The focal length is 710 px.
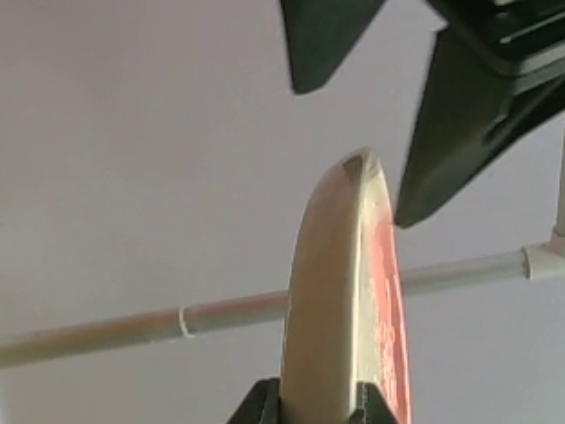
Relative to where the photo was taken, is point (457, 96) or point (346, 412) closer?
point (346, 412)

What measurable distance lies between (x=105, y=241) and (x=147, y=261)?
0.147ft

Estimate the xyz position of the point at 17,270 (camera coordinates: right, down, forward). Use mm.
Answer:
(-265, 61, 736)

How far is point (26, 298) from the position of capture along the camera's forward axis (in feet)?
2.43

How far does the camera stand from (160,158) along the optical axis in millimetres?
719

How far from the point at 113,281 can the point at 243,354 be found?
15.1 cm

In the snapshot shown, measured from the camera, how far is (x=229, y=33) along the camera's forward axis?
2.302ft

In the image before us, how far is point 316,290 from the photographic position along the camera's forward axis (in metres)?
0.14

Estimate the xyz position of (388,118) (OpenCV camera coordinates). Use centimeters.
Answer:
(10.5, -9.0, 70.7)

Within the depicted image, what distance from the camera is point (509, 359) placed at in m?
0.72

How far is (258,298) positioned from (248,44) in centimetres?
28.2

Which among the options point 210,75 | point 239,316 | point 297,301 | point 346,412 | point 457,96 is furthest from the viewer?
point 210,75

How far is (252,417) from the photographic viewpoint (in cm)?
11.6

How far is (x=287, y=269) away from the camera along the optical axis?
0.73 m

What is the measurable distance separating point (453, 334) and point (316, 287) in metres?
0.62

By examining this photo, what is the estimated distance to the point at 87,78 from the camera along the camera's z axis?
711 millimetres

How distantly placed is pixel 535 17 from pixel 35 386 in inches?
27.97

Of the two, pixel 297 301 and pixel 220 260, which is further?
pixel 220 260

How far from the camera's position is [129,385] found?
747 millimetres

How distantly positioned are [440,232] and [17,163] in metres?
0.42

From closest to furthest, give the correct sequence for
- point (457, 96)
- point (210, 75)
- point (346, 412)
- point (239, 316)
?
point (346, 412) → point (457, 96) → point (239, 316) → point (210, 75)

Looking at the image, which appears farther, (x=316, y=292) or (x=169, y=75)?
(x=169, y=75)

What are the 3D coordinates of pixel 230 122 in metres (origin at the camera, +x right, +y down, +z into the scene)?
(-0.049, -0.085, 0.713)
